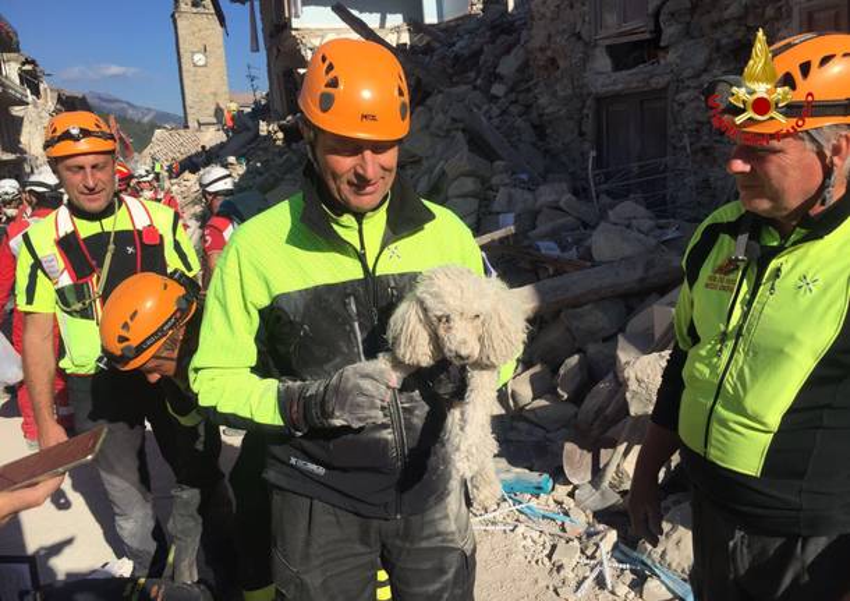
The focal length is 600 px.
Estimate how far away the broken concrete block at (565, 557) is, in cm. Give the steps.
Opposite edges: (550, 555), (580, 555)
Actual size ~ 20.7 cm
Size in pixels = 580 - 550 = 30 px
Depth = focal length * actual size / size in pixels = 600 * 20.7 / 30 = 414.0 cm
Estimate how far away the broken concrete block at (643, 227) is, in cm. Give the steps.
Opposite edges: (631, 224), (656, 228)
Actual size ~ 33.4 cm
Size in pixels = sqrt((656 - 631)**2 + (228 - 224)**2) = 25 px
Depth = focal length * actual size / size in pixels = 600 * 33.4 / 25 = 801.6 cm
